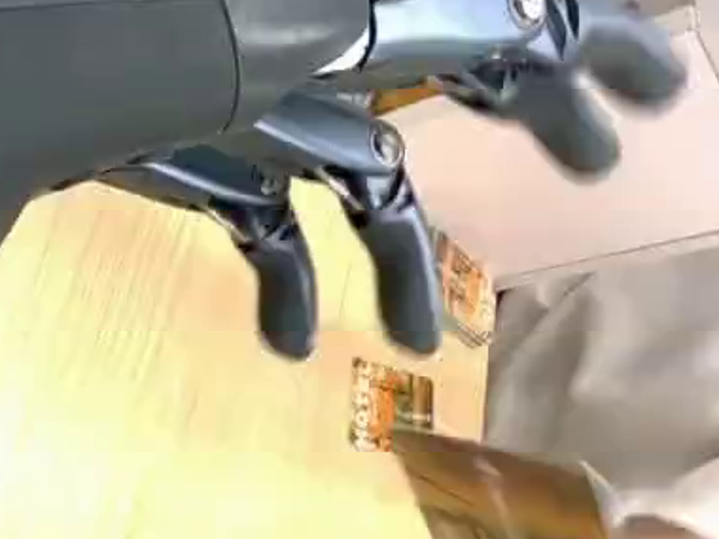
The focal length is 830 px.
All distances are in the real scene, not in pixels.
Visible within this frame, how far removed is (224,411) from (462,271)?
245mm

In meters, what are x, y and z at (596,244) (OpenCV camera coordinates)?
(0.163, -0.017, 0.551)

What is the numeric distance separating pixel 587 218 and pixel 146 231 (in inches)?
11.08

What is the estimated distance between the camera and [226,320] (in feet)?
1.361

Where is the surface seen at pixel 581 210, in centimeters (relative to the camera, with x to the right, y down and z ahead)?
(14.4, -3.8, 52.0)

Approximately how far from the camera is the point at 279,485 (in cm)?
42.2

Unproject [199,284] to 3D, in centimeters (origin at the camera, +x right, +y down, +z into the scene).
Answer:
(-7.5, 0.7, 40.6)

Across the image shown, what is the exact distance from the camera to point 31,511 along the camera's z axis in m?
0.322

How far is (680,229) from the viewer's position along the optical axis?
1.708ft

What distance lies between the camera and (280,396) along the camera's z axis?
17.07 inches

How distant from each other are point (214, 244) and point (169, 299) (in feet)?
0.133

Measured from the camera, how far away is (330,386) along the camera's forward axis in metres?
0.464

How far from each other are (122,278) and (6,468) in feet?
0.302

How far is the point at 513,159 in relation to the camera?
49.0 centimetres

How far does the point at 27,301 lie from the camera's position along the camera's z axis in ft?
1.111

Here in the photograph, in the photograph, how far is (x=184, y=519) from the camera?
1.228 feet
